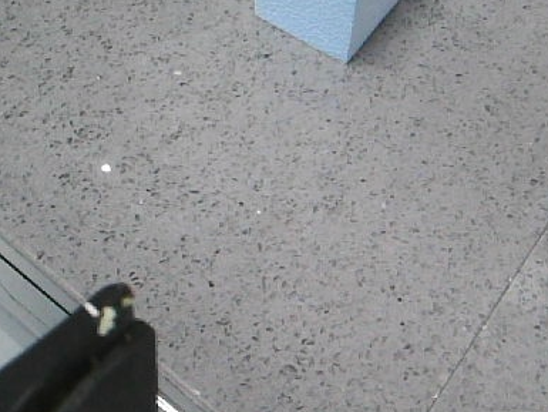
Comparing how far the spot at pixel (x=357, y=399) and the spot at pixel (x=157, y=67) are from the camera, the nearer is the spot at pixel (x=357, y=399).
The spot at pixel (x=276, y=208) appears at a camera distance of 12.8 inches.
The spot at pixel (x=157, y=67) and the spot at pixel (x=83, y=261) sit about 4.2 inches from each other.
From the viewpoint of this photo, the spot at pixel (x=91, y=288) is 12.1 inches away.
As the crow flies, the spot at pixel (x=276, y=208) to the spot at pixel (x=0, y=22) is 7.0 inches.
The camera is separated from the spot at pixel (x=83, y=261) by 12.3 inches.
The camera sees the spot at pixel (x=0, y=22) at a depth of 14.6 inches.
